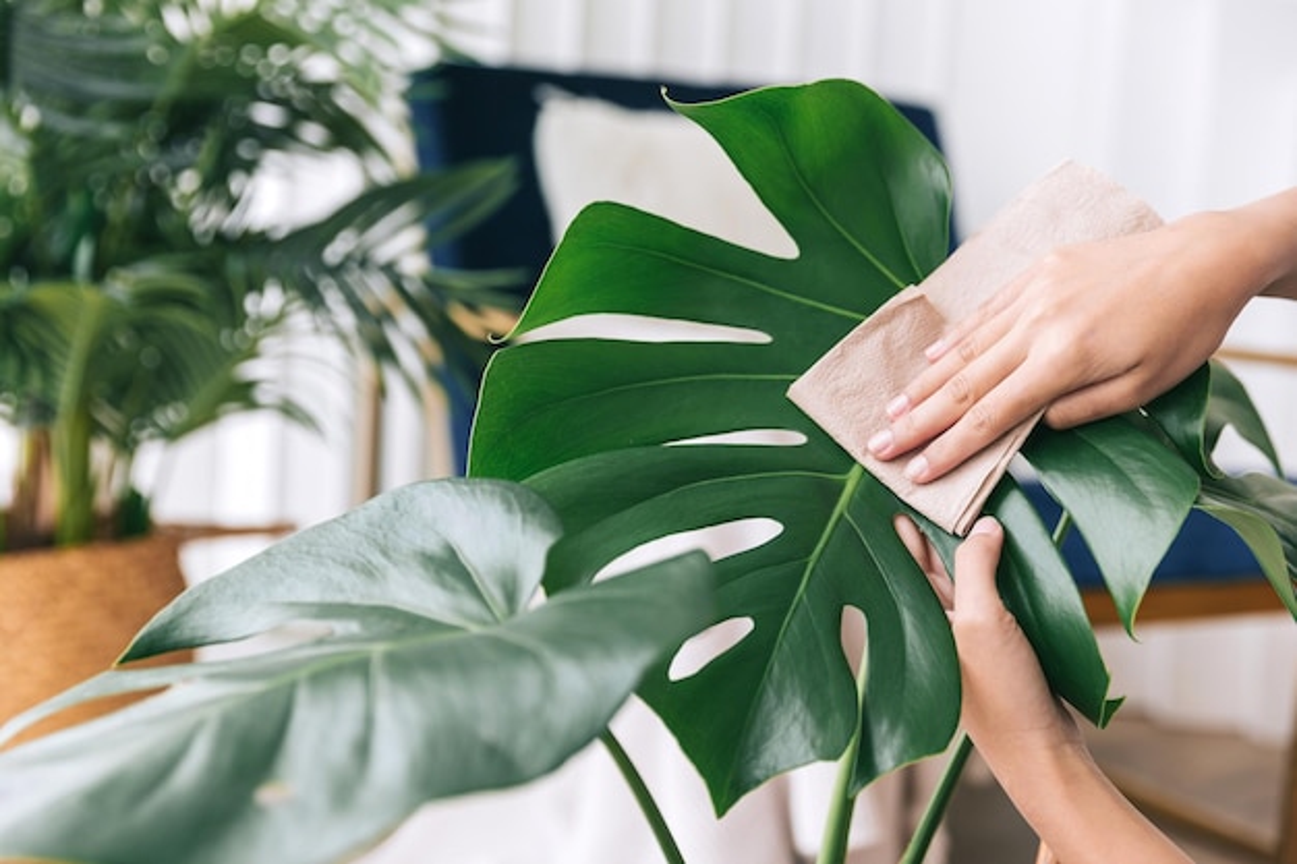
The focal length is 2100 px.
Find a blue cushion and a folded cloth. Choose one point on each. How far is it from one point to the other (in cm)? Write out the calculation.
Blue cushion: at (1182, 558), depth ≈ 194.2 cm
Folded cloth: at (945, 303), depth ≈ 103.0 cm
Difference in the image plane ≈ 39.1 cm
Depth difference = 194.2 − 103.0 = 91.2 cm
Straight-line distance = √(difference in the image plane² + depth difference²) = √(39.1² + 91.2²) = 99.2 cm
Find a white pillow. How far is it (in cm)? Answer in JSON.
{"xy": [645, 170], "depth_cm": 216.4}
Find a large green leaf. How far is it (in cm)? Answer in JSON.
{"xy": [800, 485], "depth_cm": 98.3}
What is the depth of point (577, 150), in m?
2.15
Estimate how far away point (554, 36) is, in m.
2.48
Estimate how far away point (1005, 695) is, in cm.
93.0
